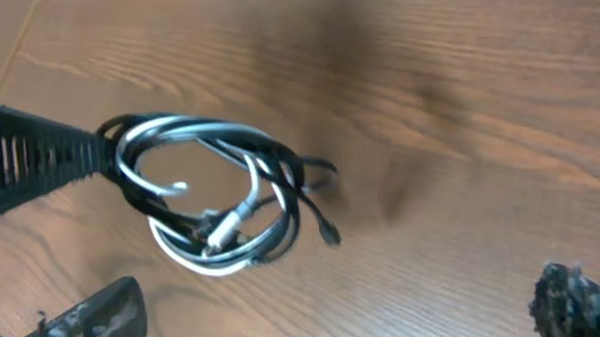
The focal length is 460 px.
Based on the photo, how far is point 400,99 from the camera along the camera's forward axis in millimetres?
374

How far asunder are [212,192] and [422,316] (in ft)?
0.801

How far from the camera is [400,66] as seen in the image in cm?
38.2

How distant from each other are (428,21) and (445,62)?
0.044 m

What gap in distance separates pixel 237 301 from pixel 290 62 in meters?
0.232

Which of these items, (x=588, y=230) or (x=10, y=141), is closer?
(x=10, y=141)

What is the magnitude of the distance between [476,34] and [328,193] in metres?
0.176

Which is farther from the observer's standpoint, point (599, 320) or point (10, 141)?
point (10, 141)

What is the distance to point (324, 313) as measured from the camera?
0.365m

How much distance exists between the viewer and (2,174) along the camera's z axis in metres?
0.215

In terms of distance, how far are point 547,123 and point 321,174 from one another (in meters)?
0.183

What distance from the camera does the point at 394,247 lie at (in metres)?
0.346

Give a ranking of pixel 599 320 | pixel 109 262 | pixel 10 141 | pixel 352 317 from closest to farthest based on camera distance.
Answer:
pixel 599 320, pixel 10 141, pixel 352 317, pixel 109 262

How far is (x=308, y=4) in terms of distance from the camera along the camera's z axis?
46.3 centimetres

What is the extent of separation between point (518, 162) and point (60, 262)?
0.547 metres

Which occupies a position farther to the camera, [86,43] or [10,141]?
[86,43]

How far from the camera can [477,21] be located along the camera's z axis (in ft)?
1.155

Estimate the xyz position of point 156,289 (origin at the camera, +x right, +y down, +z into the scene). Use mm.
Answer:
(-146, 124, 481)

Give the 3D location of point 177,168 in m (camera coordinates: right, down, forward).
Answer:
(-0.134, 0.000, 0.512)

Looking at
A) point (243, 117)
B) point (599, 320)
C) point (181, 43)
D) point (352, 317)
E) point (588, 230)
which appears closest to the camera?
point (599, 320)

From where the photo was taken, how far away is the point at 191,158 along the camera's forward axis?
504mm

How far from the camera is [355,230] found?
36.8 cm

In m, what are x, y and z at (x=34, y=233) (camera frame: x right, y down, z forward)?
(-0.361, 0.088, 0.647)
